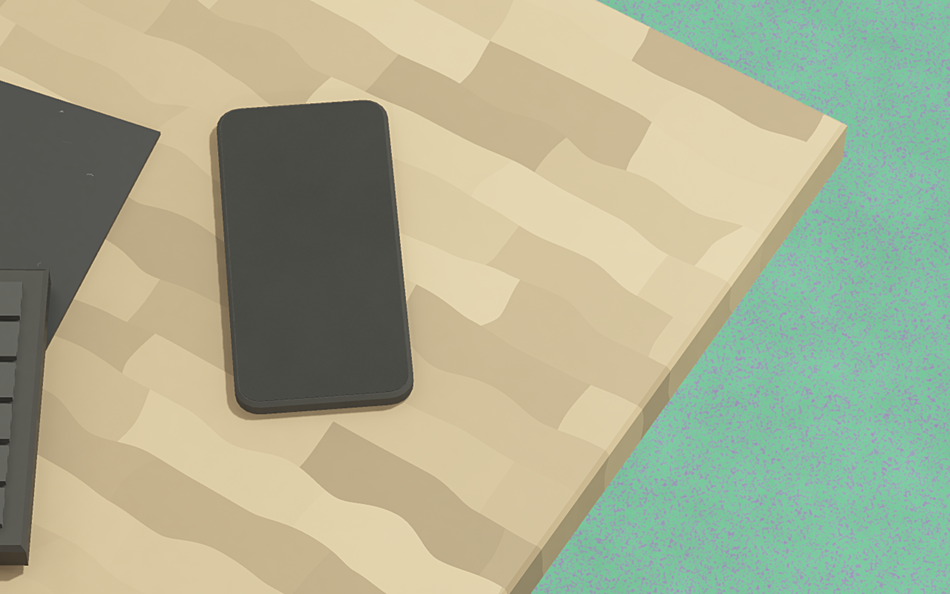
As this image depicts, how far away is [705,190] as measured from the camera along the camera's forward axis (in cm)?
167.1

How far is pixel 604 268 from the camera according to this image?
164.9 centimetres

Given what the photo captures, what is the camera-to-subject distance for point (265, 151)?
1670 millimetres

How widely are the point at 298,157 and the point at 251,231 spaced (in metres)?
0.041

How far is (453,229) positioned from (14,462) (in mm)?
208

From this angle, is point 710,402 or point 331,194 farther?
point 710,402

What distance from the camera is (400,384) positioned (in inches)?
63.30

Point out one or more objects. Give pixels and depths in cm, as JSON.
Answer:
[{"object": "phone", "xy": [313, 258], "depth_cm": 164.1}]

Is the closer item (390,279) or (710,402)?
(390,279)

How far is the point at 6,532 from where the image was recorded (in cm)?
156.0

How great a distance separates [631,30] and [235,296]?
0.214 meters

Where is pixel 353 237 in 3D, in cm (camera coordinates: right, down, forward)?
(-4.9, -2.4, 164.7)

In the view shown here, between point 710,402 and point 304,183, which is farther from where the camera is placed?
point 710,402

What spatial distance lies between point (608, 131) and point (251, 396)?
196mm

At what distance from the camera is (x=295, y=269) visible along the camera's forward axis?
1.638 m

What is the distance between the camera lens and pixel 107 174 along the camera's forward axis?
1.671 m

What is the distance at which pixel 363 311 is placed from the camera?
1.627 metres

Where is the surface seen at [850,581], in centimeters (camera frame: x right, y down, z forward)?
(23.4, 17.8, 256.0)
